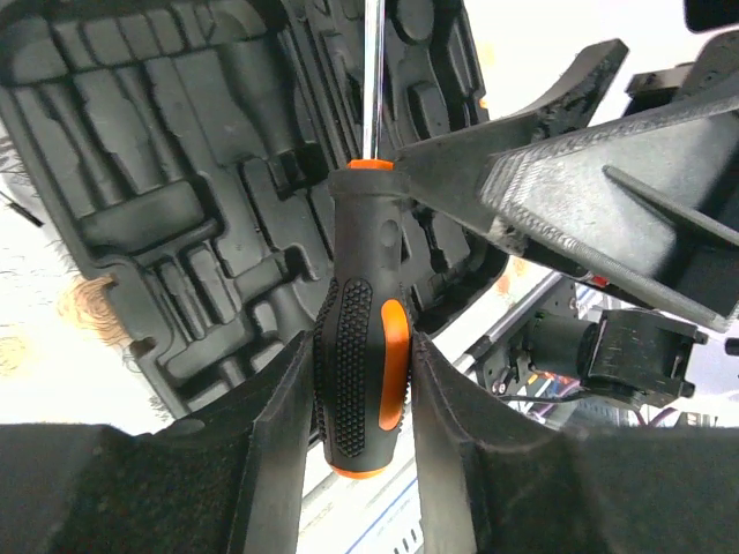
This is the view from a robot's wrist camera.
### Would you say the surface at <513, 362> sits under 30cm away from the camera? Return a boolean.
false

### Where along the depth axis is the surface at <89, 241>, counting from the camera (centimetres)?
It's roughly 19.2cm from the lens.

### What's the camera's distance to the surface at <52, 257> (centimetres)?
Approximately 20.1cm.

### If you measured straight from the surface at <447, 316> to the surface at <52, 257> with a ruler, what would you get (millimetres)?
roughly 254mm

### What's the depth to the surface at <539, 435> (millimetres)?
Close to 68mm.

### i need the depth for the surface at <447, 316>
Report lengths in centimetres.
About 34.9cm from the camera.

